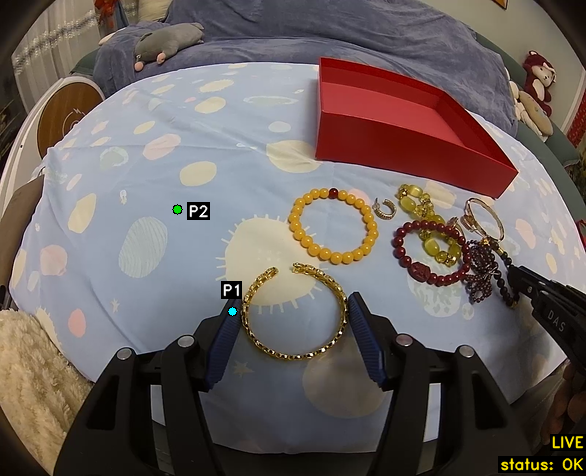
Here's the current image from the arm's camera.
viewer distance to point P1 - 4.0 inches
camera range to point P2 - 6.1 inches
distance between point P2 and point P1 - 3.8 inches
